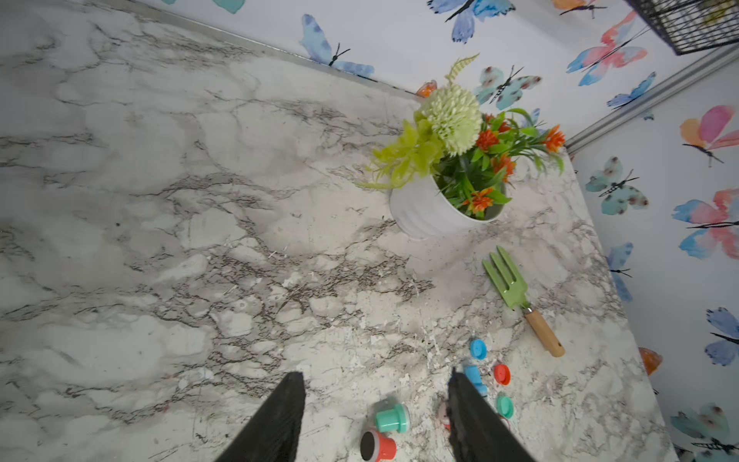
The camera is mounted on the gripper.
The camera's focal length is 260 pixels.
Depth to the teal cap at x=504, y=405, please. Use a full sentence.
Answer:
Measured from the camera, the teal cap at x=504, y=405 is 37.3 cm away.
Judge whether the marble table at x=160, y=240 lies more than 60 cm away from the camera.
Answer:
nope
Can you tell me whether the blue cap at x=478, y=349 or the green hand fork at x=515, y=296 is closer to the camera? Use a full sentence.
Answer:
Between the green hand fork at x=515, y=296 and the blue cap at x=478, y=349, the nearer to the camera turns out to be the blue cap.
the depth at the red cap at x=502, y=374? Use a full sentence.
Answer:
In this image, the depth of the red cap at x=502, y=374 is roughly 39.0 cm.
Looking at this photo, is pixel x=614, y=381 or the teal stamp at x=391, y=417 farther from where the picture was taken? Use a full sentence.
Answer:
Between pixel x=614, y=381 and the teal stamp at x=391, y=417, the one lying at greater depth is pixel x=614, y=381.
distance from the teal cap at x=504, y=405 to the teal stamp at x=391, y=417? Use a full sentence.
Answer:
A straight line from the teal cap at x=504, y=405 to the teal stamp at x=391, y=417 would be 19.7 cm long.
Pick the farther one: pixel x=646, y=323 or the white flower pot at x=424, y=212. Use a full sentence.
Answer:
Comparing how far pixel x=646, y=323 and the white flower pot at x=424, y=212 are from the camera, the farther is pixel x=646, y=323.
